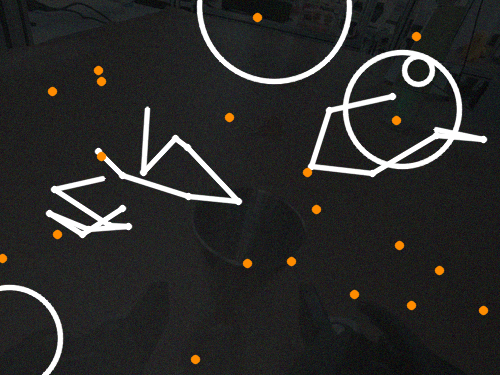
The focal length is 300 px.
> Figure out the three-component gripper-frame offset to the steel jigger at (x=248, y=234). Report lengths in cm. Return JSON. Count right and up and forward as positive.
{"right_cm": 0.9, "up_cm": 4.3, "forward_cm": -1.6}
